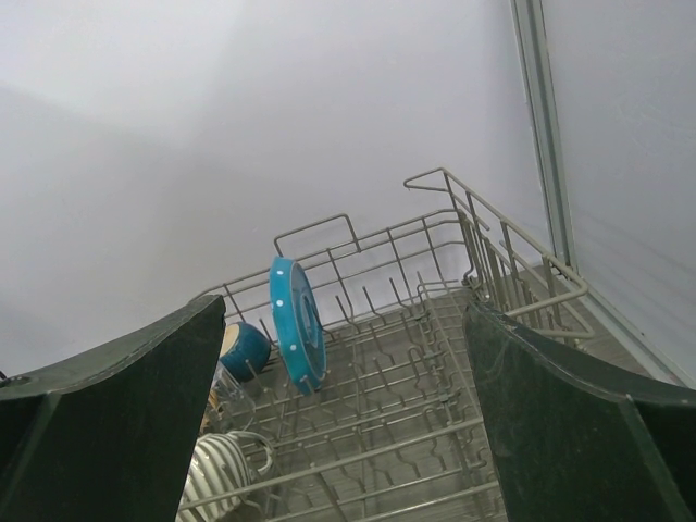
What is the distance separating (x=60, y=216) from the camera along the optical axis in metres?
0.748

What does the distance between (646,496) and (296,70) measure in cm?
68.1

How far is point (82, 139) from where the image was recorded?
69.1 cm

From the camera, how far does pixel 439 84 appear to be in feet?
2.152

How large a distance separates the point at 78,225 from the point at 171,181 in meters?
0.199

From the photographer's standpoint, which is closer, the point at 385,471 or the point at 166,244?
the point at 385,471

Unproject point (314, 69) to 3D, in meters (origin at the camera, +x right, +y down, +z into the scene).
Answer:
(-0.053, -0.292, 0.646)

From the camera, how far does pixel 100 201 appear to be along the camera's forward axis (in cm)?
73.5

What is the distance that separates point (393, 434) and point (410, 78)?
1.682ft

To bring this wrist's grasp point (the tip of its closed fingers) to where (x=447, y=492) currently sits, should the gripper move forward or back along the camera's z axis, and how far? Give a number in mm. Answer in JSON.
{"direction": "forward", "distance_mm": 289}

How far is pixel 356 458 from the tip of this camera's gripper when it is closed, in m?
0.221

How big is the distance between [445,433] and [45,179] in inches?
30.11

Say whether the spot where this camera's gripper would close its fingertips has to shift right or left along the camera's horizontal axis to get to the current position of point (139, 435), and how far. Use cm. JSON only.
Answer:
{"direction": "left", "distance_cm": 4.3}

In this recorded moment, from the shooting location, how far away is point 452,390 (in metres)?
0.555

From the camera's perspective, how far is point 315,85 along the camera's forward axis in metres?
0.656

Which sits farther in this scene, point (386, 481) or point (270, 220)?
point (270, 220)

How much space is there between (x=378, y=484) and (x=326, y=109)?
0.532 meters

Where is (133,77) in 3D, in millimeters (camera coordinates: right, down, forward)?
(-335, -283, 652)

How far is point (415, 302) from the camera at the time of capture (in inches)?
30.43

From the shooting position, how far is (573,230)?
722 millimetres

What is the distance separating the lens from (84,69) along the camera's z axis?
0.647 meters

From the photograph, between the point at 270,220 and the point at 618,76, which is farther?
the point at 270,220

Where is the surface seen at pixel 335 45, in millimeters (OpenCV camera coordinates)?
(-21, -322, 633)

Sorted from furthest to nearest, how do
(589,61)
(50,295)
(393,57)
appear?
(50,295), (393,57), (589,61)

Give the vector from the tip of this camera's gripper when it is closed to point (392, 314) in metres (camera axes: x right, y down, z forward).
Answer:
(0.079, 0.079, 0.616)

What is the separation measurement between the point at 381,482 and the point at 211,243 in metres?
0.496

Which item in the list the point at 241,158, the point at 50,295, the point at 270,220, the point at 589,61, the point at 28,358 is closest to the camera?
the point at 589,61
